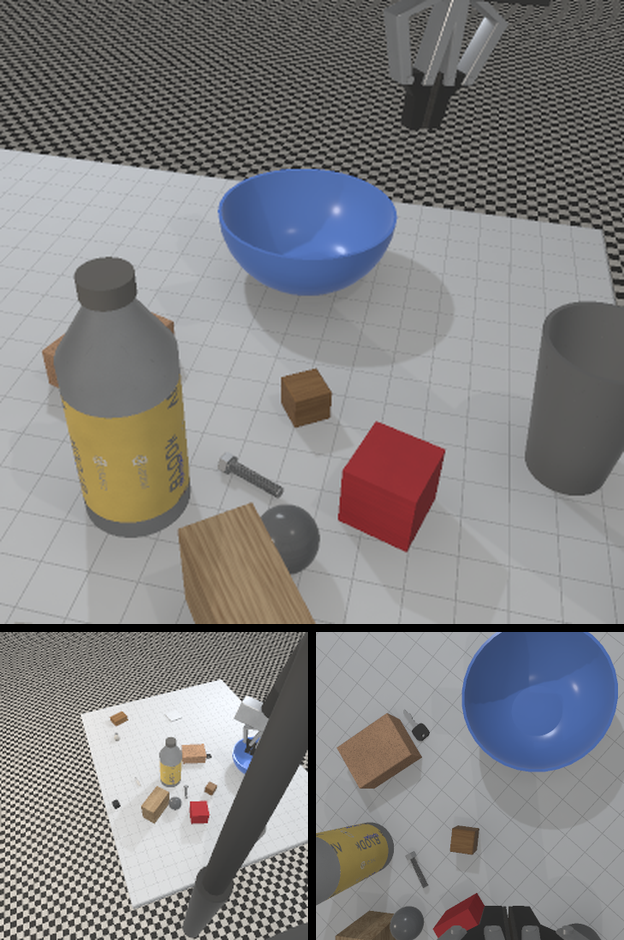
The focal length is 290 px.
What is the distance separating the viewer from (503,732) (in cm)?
34.1

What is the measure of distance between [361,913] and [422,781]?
0.638 ft

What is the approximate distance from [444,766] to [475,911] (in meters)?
0.177

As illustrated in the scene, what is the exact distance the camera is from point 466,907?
325 millimetres

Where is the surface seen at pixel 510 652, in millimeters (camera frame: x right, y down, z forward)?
(46, -149, 318)

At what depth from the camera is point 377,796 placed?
39.1 centimetres

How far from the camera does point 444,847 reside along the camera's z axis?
370 millimetres

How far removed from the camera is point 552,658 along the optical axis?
0.318 metres

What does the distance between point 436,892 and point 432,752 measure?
0.586 ft

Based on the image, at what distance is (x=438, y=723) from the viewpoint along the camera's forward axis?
0.372m

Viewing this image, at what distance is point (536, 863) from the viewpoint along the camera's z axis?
1.127 feet

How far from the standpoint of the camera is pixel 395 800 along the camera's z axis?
0.385m

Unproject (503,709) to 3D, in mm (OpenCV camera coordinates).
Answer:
(41, -93, 346)

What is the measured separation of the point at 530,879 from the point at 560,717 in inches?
7.87

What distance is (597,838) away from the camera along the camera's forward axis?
32.7cm

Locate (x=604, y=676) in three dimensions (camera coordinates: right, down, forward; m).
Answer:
(0.136, -0.112, 0.280)
